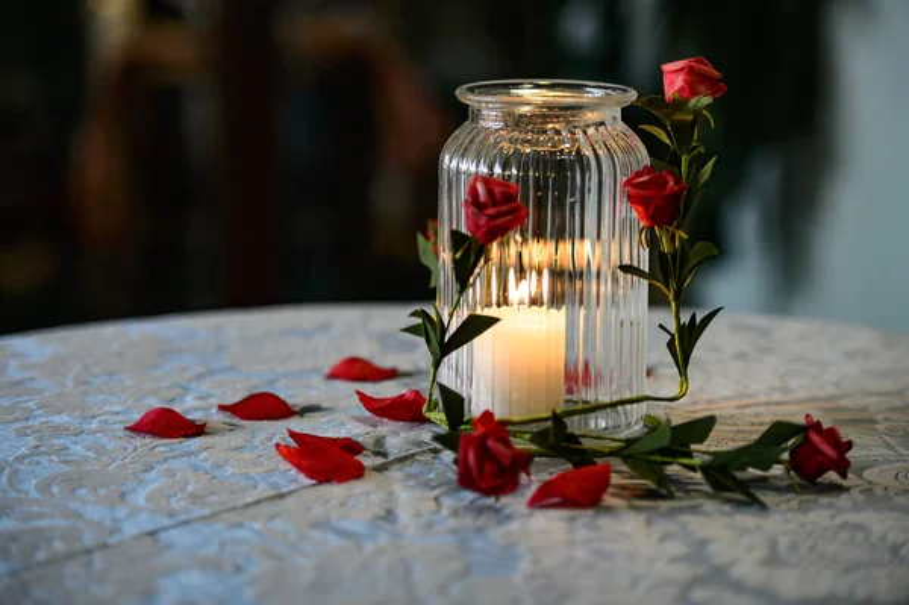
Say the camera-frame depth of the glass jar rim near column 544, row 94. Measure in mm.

1008 mm

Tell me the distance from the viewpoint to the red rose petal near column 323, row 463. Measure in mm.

948 mm

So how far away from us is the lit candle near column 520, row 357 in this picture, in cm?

98.8 cm

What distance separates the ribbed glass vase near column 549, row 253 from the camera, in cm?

100.5 cm

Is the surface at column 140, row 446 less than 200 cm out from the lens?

yep

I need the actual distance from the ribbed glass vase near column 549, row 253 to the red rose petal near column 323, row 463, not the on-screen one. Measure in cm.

17.5 cm

